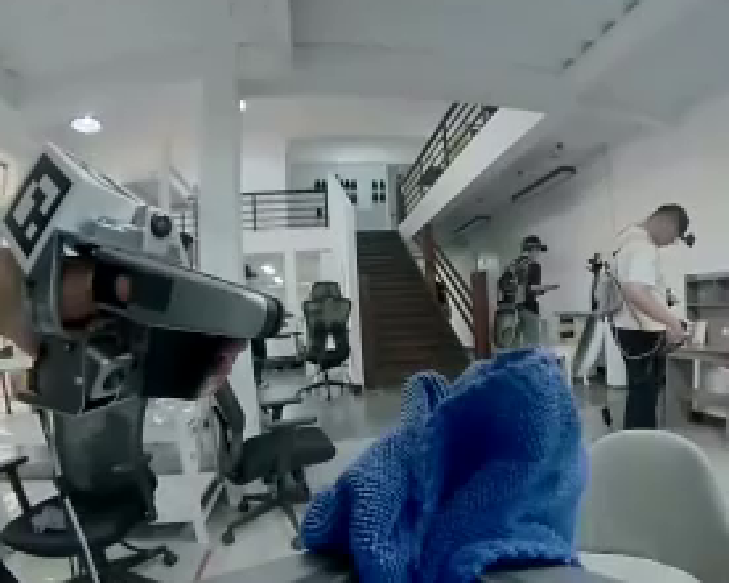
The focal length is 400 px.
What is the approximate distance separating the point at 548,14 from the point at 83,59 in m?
3.075

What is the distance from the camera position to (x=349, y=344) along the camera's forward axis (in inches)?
175.79

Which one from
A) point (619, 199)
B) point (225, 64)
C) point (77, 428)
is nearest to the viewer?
point (77, 428)

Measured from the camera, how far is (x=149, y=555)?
1.514m

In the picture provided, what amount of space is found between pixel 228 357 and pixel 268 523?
222.8cm

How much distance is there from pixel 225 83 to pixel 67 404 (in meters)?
2.802

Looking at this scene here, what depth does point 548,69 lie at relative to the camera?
2808 millimetres

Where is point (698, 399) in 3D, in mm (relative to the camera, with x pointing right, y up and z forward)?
(2868, -864, 2661)

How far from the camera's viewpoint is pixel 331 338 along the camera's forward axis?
4257 millimetres

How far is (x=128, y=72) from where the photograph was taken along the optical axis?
2.476 meters

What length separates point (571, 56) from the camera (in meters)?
2.593

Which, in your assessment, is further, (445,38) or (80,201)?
(445,38)

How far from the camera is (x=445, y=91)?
2.778 metres

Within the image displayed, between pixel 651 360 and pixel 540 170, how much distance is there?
3.493 m

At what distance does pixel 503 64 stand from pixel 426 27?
0.722 m

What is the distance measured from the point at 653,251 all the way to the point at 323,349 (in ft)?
10.473

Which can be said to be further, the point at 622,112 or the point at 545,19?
the point at 622,112

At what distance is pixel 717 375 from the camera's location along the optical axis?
2577mm

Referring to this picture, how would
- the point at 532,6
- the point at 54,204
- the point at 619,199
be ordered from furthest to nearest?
1. the point at 619,199
2. the point at 532,6
3. the point at 54,204

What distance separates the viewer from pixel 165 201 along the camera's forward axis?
193.9 centimetres

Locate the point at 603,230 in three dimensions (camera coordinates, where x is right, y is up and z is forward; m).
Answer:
(2.694, 0.760, 4.098)

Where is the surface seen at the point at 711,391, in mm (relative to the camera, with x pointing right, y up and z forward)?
(2973, -786, 2612)

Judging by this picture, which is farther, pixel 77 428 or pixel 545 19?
pixel 545 19
